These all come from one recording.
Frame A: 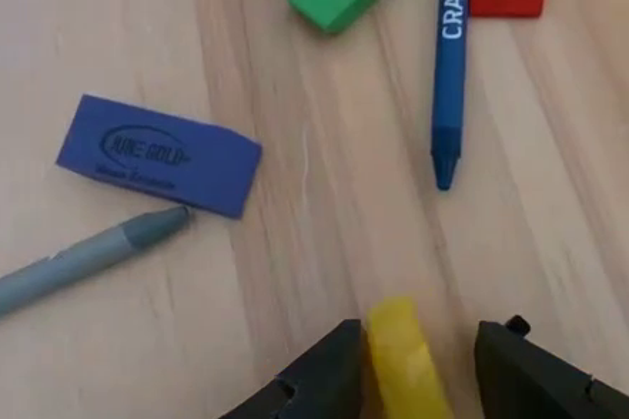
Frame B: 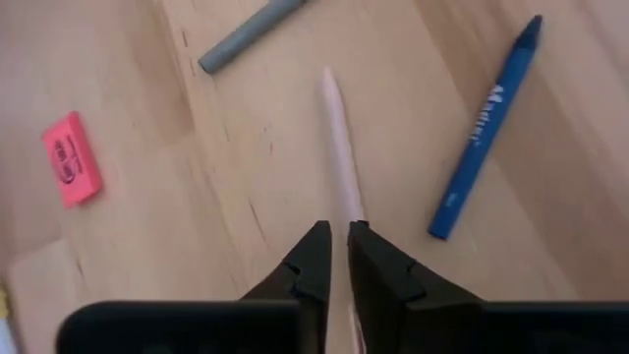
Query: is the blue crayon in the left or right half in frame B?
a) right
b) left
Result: a
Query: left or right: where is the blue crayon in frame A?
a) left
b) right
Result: b
